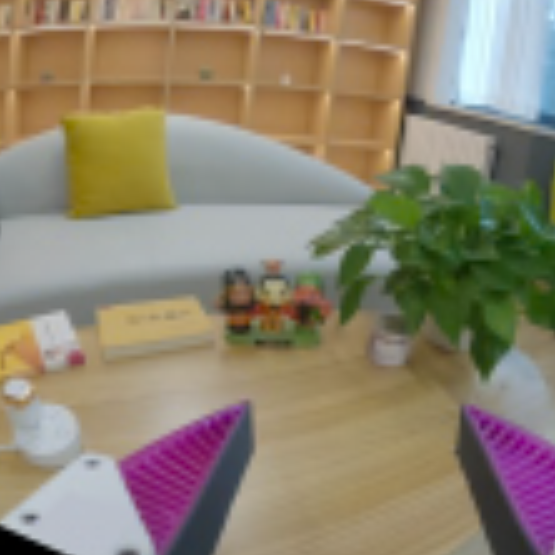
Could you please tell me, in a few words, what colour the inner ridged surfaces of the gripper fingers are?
Bright magenta purple
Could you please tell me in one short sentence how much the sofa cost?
I'm sorry, but I can't tell the sofa's price from a photo.
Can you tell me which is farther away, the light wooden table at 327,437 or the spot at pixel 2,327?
the spot at pixel 2,327
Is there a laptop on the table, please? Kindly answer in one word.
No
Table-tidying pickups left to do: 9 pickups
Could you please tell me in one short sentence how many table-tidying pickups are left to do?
There are 9 pickups left to do.
